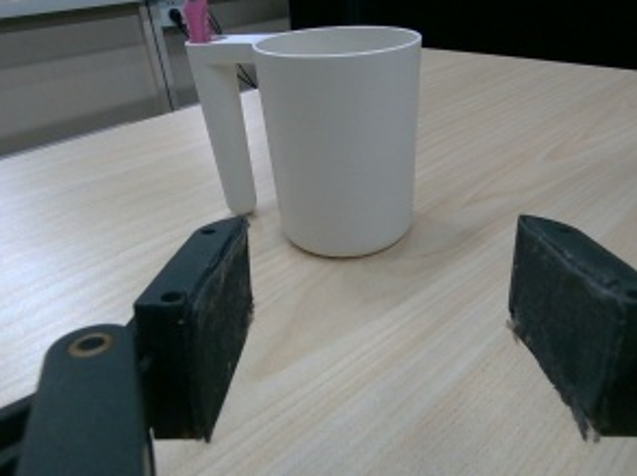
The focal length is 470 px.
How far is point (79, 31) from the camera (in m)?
1.461
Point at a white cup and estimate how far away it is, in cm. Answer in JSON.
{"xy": [338, 72], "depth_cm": 18.3}
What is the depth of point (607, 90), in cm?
44.2
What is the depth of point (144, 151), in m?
0.388
